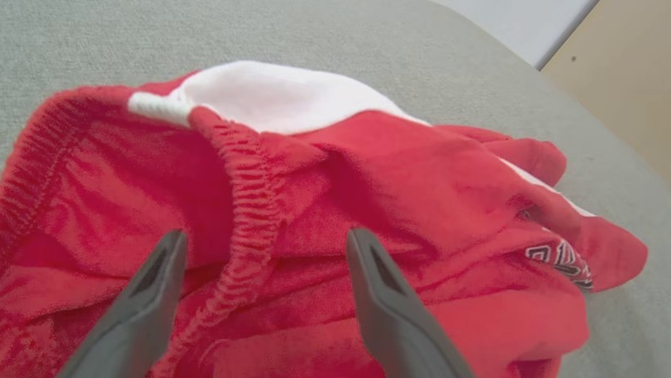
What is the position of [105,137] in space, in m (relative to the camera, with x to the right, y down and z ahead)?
(-0.070, -0.016, 0.114)

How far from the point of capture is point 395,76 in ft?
1.183

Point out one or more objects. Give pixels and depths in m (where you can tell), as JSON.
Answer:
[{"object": "shorts", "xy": [311, 264], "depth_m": 0.140}, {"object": "ruffled elastic waistband", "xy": [249, 196]}]

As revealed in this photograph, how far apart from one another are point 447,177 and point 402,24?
0.378m

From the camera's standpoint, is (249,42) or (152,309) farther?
(249,42)

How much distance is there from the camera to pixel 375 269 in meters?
0.095

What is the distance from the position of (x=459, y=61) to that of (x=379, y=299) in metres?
0.444

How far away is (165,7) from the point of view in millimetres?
280

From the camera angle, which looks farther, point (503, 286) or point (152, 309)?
point (503, 286)

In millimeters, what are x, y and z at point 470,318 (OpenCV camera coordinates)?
(52, 50, 161)

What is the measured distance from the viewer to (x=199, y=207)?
0.395 ft

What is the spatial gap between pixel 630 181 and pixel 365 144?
17.42 inches

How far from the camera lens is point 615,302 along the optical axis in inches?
11.65

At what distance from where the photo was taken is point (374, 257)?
10.0 centimetres

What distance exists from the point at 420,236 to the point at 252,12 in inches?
10.33

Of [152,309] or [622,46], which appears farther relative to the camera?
[622,46]

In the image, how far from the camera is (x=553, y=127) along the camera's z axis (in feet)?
1.544

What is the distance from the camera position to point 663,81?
1.154 metres
